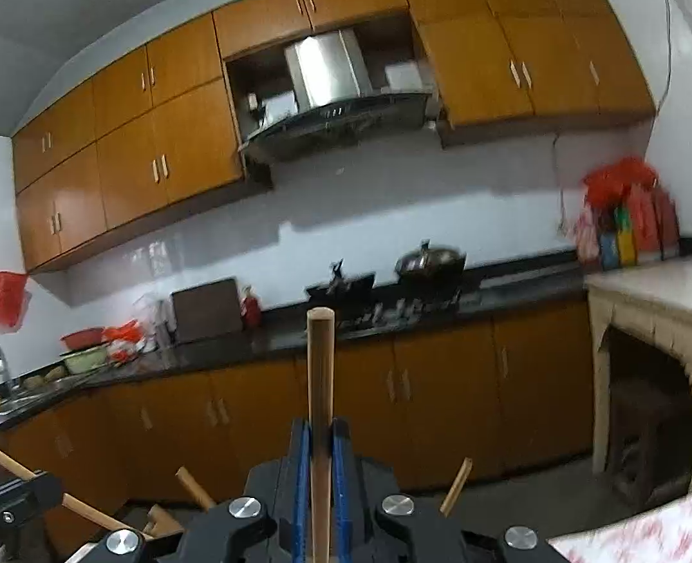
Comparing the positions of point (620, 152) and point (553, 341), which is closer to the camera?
point (553, 341)

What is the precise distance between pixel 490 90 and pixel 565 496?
5.414 ft

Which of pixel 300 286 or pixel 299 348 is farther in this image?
pixel 300 286

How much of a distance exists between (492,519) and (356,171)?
5.502 ft

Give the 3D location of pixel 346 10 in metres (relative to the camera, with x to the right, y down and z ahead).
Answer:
(0.024, -1.257, 1.527)

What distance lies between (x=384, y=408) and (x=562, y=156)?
1552 millimetres

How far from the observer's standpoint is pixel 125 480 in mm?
1678

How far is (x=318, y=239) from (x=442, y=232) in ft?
2.022

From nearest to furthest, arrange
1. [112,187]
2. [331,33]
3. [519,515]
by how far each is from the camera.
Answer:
1. [519,515]
2. [331,33]
3. [112,187]

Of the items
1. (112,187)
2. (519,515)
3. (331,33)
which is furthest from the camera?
(112,187)

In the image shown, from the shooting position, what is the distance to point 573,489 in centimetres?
120.5

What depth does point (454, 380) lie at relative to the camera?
4.605 ft

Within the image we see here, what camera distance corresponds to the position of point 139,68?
1.673 metres

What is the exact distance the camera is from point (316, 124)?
1544mm

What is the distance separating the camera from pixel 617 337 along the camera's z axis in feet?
4.005

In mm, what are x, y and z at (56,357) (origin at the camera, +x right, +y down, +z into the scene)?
(-1872, 441, 2043)

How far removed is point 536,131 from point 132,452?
2561 mm

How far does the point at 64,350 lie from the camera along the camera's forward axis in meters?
2.128

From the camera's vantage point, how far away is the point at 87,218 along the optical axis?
1.792m

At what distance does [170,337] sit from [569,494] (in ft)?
7.004

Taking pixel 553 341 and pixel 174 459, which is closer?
pixel 553 341

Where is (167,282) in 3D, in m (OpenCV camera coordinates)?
(-1.030, -0.013, 2.149)

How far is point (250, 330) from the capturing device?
198.5 centimetres
